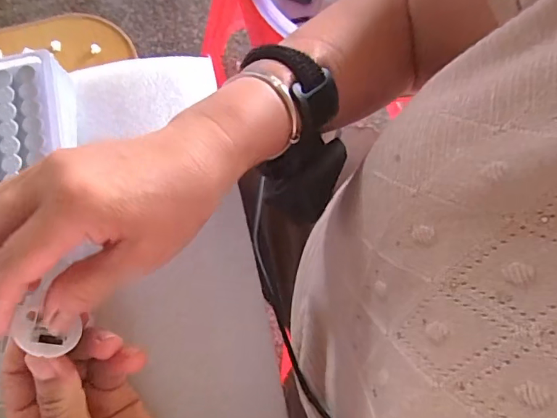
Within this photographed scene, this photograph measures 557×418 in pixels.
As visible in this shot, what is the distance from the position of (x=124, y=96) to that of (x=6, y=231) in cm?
16.3

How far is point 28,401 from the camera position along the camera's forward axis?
0.222m

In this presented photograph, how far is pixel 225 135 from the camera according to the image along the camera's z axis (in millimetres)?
234

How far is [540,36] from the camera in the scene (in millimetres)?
222

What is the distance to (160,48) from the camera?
1110 millimetres

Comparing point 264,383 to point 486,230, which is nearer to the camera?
point 486,230

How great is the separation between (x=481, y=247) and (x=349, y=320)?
11.2 cm

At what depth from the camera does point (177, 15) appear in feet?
3.836

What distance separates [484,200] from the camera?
216 mm

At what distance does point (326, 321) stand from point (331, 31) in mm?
198

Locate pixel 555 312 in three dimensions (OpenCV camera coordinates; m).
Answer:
(0.101, 0.039, 0.197)

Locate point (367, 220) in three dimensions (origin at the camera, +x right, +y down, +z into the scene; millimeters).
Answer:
(47, 7, 274)

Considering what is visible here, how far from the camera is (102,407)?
24.5 cm

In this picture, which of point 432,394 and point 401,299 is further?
point 401,299

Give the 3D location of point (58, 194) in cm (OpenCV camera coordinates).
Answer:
(-8.9, -0.6, 18.0)

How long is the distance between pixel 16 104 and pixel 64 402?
182mm

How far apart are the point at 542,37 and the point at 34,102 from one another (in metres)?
0.268

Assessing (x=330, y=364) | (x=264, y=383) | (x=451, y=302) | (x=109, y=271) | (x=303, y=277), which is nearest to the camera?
(x=109, y=271)

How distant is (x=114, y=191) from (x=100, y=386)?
0.124 meters

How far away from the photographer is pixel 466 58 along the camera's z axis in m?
0.253

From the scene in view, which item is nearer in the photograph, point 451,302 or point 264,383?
point 451,302

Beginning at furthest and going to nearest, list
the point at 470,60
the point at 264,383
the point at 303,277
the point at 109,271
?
the point at 303,277, the point at 264,383, the point at 470,60, the point at 109,271

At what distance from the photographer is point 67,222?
181 mm
